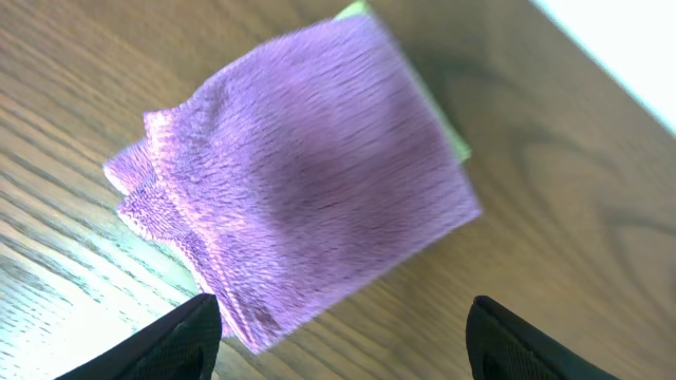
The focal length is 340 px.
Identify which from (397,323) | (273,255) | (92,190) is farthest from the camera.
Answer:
(397,323)

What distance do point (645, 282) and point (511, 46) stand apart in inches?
9.07

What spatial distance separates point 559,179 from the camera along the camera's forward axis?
0.883 ft

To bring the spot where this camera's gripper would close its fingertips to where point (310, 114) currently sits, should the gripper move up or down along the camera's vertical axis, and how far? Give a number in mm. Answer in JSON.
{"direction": "up", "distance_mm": 67}

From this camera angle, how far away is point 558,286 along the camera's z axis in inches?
10.64

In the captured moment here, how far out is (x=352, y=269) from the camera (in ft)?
0.53

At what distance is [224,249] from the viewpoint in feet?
0.49

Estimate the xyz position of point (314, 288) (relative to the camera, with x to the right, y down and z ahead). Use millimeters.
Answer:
(-12, 46, 160)

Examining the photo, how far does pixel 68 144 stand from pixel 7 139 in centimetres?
2.9

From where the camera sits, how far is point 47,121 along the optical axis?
0.19 m

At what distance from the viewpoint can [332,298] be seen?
16.3 cm

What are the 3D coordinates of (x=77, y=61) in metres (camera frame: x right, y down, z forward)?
(-0.151, -0.074, 0.194)

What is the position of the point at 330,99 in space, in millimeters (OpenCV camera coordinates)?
(-5, -40, 151)

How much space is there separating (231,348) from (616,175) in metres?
0.32

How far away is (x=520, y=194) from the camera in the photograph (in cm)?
26.1

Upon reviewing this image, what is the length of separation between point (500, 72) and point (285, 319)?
23.0 cm

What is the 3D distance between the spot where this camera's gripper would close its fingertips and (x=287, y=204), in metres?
0.07

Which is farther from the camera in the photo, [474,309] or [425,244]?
[425,244]

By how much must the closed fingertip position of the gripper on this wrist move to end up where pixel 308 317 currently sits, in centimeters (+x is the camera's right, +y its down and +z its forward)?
(-1.4, 2.6, 6.6)

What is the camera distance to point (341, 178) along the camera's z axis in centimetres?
15.6

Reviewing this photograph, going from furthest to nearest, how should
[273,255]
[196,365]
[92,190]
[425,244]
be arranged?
1. [92,190]
2. [425,244]
3. [273,255]
4. [196,365]

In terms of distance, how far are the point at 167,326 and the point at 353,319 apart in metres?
0.18

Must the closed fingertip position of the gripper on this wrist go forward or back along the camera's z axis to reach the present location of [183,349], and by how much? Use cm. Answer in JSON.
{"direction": "back", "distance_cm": 1.9}

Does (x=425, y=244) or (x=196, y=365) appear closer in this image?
(x=196, y=365)

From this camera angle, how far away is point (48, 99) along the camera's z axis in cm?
19.1

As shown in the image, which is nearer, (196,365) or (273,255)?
(196,365)

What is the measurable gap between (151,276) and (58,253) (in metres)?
0.05
